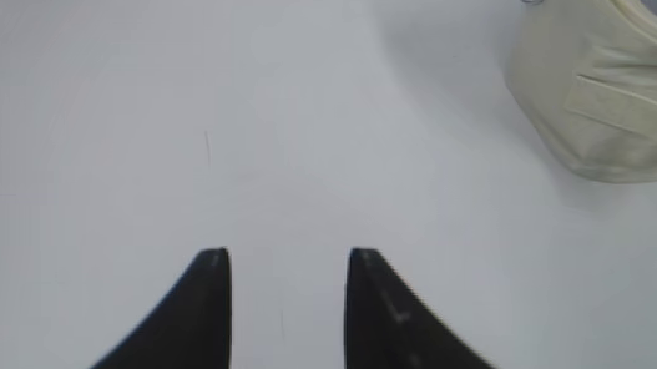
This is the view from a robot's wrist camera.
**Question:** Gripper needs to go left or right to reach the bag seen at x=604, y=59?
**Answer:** right

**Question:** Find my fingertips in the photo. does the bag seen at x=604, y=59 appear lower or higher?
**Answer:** higher

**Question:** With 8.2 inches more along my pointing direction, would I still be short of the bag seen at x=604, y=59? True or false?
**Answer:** true

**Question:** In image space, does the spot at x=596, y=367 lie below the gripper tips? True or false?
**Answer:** true

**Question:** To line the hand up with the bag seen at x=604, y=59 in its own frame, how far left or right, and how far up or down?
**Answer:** 8.0 inches to the right; 1.0 inches down

